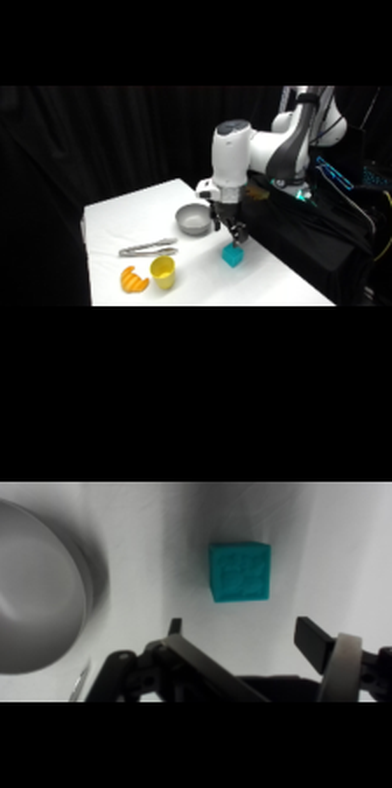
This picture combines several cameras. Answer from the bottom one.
Can I get the width of the cube at <238, 572> in cm?
About 5.7 cm
What is the distance between the camera and the grey bowl at <35, 589> in cm?
About 25.2 cm
Range to the cube at <238, 572> in cm?
About 20.2 cm
